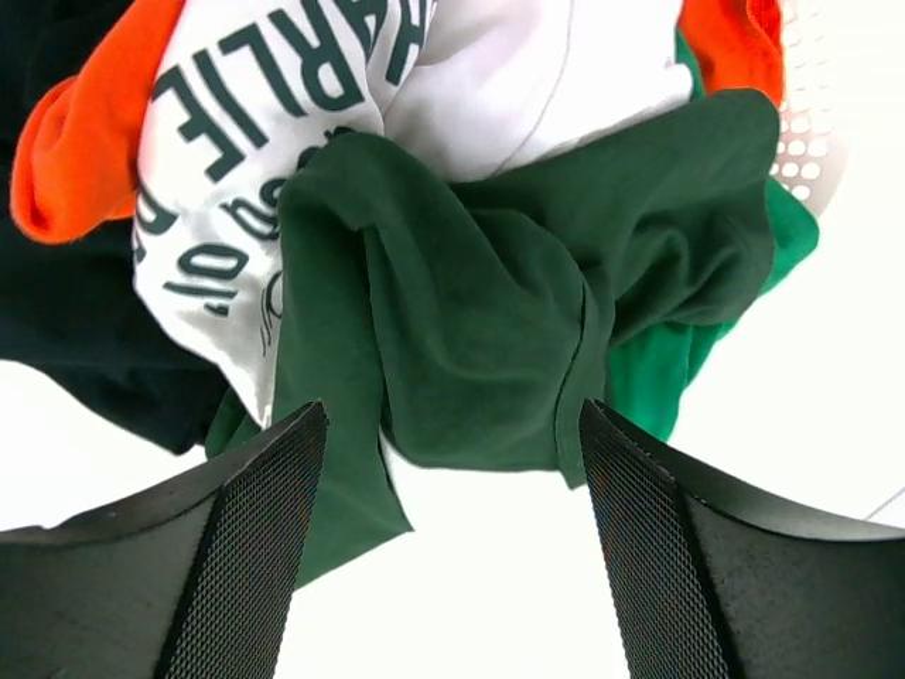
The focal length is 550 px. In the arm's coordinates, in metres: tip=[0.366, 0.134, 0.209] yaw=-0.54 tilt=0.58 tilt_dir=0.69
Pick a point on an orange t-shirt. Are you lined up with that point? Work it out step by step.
Orange t-shirt: at (74, 183)
Spot straight below the gripper: (432, 370)
Gap right in the picture: about -0.090 m
Gap up in the picture: about 0.059 m
Picture right, in the arm's axes = (cos(yaw), sin(yaw)) = (cos(-0.54), sin(-0.54)) = (0.858, -0.514)
Picture up, in the arm's axes = (-sin(yaw), cos(yaw)) = (0.514, 0.858)
Move = gap right * picture right + gap up * picture up = -0.090 * (0.858, -0.514) + 0.059 * (0.514, 0.858) = (-0.047, 0.097) m
New position = tip + move = (0.366, 0.134) + (-0.047, 0.097) = (0.319, 0.231) m
Length of the move = sqrt((-0.047)^2 + 0.097^2) = 0.108 m
Lined up (within 0.02 m)? 0.108 >= 0.02, so no
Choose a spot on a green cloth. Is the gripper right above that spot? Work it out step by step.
Green cloth: at (454, 314)
Spot straight below the gripper: (432, 370)
Gap right in the picture: about 0.007 m
Gap up in the picture: about 0.018 m
Picture right, in the arm's axes = (cos(yaw), sin(yaw)) = (cos(-0.54), sin(-0.54)) = (0.858, -0.514)
Picture up, in the arm's axes = (-sin(yaw), cos(yaw)) = (0.514, 0.858)
Move = gap right * picture right + gap up * picture up = 0.007 * (0.858, -0.514) + 0.018 * (0.514, 0.858) = (0.015, 0.012) m
New position = tip + move = (0.366, 0.134) + (0.015, 0.012) = (0.381, 0.146) m
Length of the move = sqrt(0.015^2 + 0.012^2) = 0.019 m
Lined up (within 0.02 m)? 0.019 < 0.02, so yes
